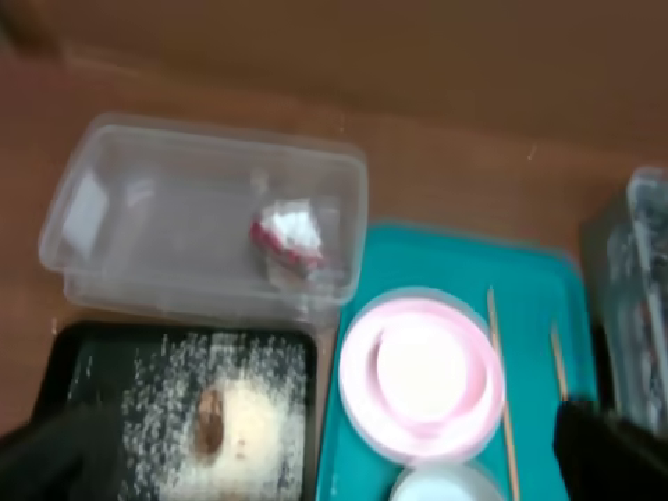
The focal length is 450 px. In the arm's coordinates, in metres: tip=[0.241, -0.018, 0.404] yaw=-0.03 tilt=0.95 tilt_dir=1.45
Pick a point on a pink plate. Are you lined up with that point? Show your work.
Pink plate: pixel (420, 373)
Spot straight below the gripper: (286, 474)
Offset right in the picture ≈ 0.144 m
Offset up in the picture ≈ 0.103 m
Picture right, in the arm's axes = (cos(yaw), sin(yaw)) = (cos(-0.03), sin(-0.03)) = (1.000, -0.030)
Picture up, in the arm's axes = (-sin(yaw), cos(yaw)) = (0.030, 1.000)
Move = offset right · picture right + offset up · picture up = 0.144 · (1.000, -0.030) + 0.103 · (0.030, 1.000) = (0.147, 0.099) m
Target = tip + move = (0.241, -0.018) + (0.147, 0.099) = (0.388, 0.081) m
Distance to move = √(0.147² + 0.099²) = 0.177 m
Lined up (within 0.02 m)? 0.177 ≥ 0.02, so no
